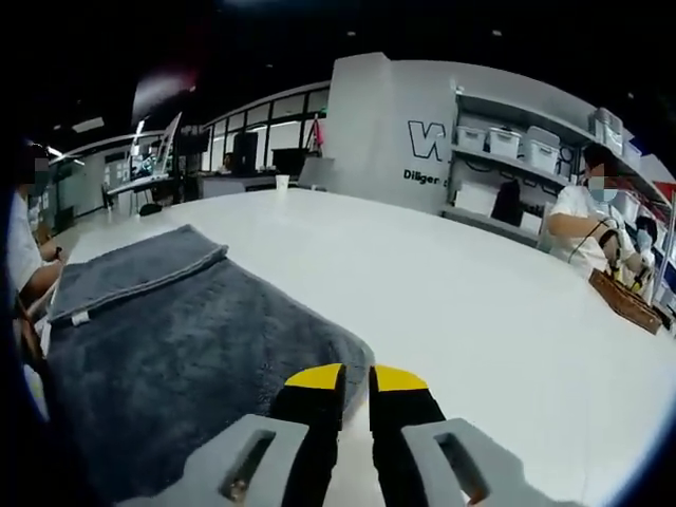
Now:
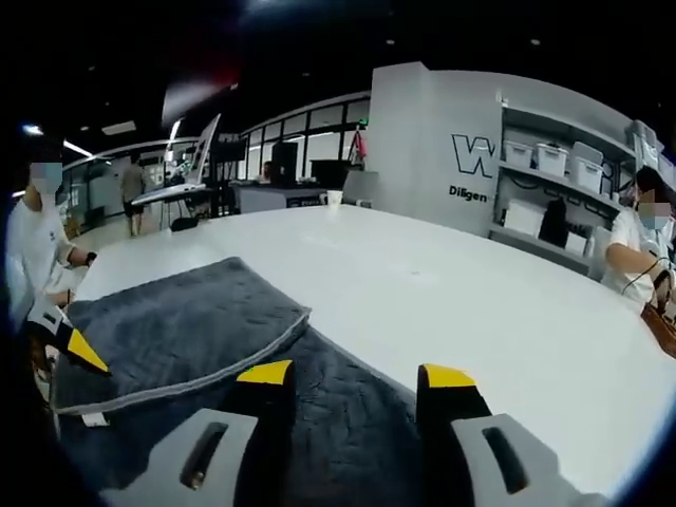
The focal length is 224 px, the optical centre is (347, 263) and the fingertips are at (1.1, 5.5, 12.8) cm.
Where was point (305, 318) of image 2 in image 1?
[221, 250]
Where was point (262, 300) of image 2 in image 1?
[199, 246]
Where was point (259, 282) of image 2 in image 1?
[199, 237]
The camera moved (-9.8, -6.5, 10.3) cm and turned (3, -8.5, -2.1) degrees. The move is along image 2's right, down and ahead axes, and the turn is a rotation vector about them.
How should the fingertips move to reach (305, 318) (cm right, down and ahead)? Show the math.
Match in image 1: (221, 250)
Lens distortion: too large to triangulate
Depth ≈ 21.8 cm
Right of the camera ≈ -4.2 cm
Down from the camera ≈ 5.5 cm
From the fingertips = (right, down, depth) - fingertips = (-4.2, 5.5, 21.8) - (1.1, 5.5, 12.8) = (-5.3, 0.0, 9.0) cm
Would closing now pinch that exact spot? no
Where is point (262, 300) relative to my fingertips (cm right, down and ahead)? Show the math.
Match in image 1: (199, 246)
Lens distortion: too large to triangulate
Depth ≈ 25.8 cm
Right of the camera ≈ -10.5 cm
Down from the camera ≈ 4.5 cm
From the fingertips = (right, down, depth) - fingertips = (-10.5, 4.5, 25.8) - (1.1, 5.5, 12.8) = (-11.6, -1.0, 13.0) cm
Would closing now pinch that exact spot? no
